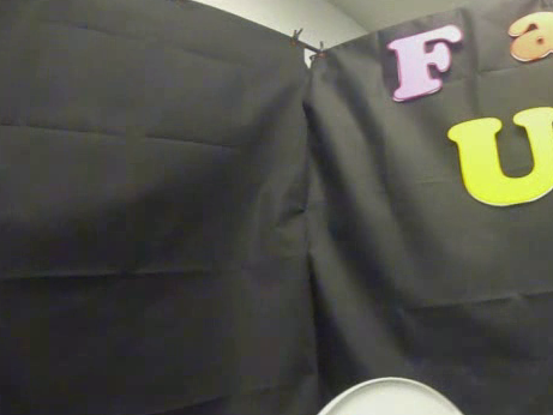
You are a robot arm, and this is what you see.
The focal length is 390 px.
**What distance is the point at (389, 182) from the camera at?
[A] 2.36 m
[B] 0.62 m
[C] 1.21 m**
[C]

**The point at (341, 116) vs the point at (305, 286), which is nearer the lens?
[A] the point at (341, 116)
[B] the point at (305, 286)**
[B]

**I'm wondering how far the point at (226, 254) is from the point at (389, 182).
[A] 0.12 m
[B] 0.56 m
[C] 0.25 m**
[B]

